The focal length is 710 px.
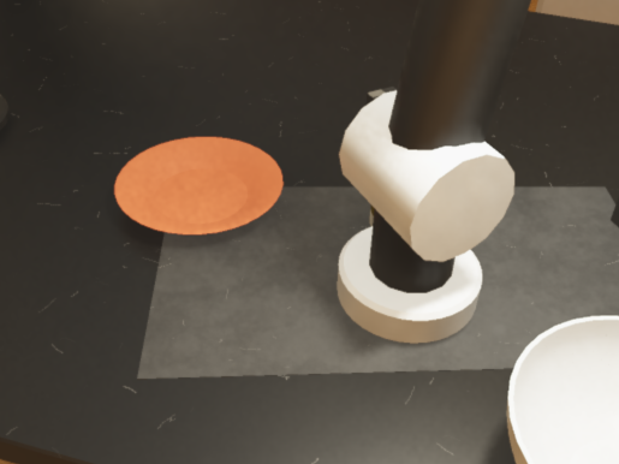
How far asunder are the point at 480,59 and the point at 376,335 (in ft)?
0.811

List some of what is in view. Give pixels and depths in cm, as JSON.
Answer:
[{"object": "plate", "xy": [198, 185], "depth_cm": 74.0}]

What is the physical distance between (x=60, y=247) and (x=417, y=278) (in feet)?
1.086

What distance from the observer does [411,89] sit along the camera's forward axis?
1.597 feet

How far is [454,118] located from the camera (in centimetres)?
48.1

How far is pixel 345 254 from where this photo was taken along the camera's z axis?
617 millimetres

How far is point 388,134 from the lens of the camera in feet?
1.711

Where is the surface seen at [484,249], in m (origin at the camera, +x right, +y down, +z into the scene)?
(0.169, 0.017, 0.679)

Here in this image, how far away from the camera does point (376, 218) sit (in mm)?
566

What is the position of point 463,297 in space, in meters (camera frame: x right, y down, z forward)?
(0.126, 0.054, 0.579)

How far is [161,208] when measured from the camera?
0.710 metres

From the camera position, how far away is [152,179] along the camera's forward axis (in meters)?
0.739

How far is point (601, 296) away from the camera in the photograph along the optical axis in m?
0.633
